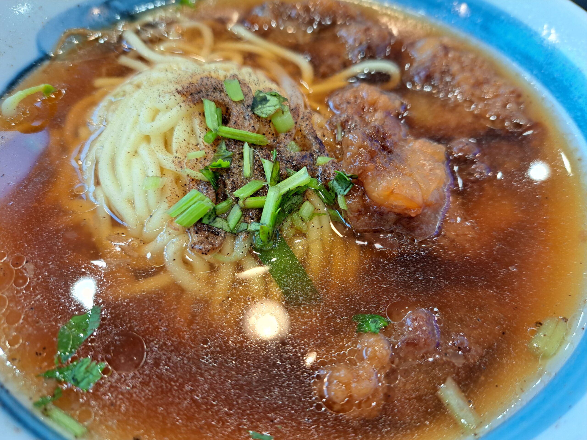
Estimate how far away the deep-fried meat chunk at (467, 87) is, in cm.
14.0
